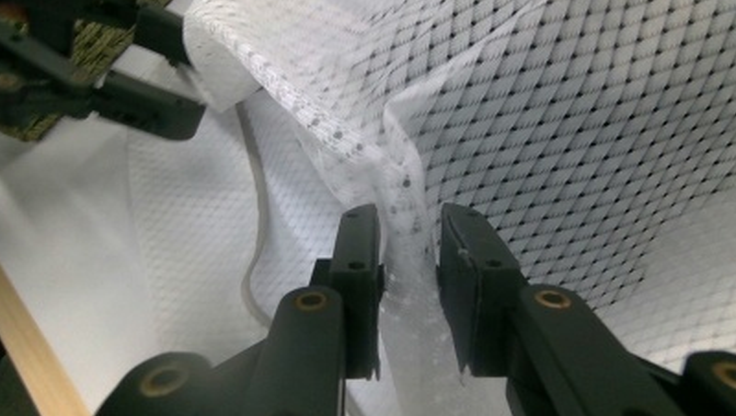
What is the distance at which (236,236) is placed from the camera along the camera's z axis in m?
0.233

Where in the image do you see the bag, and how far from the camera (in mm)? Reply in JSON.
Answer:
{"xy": [582, 111], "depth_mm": 126}

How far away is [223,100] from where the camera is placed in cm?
23.1

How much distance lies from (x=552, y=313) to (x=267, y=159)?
0.674 feet

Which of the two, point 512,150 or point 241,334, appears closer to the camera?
point 512,150

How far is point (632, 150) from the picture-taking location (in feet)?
0.481

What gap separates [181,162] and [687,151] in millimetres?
270

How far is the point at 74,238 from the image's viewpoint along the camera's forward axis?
26.7 centimetres

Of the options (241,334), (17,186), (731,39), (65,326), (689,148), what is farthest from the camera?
(17,186)

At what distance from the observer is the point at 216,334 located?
0.217 meters

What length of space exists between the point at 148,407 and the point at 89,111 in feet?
0.528

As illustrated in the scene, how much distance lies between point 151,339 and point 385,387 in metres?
0.139

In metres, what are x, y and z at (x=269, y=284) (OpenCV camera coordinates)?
(-0.054, 0.042, 0.219)

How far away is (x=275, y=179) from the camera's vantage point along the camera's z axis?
0.238 meters

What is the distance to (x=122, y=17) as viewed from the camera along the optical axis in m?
0.209

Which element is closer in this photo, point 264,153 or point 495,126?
point 495,126

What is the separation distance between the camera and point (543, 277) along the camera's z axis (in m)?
0.167

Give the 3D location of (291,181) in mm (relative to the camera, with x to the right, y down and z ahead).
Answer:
(-44, -15, 233)
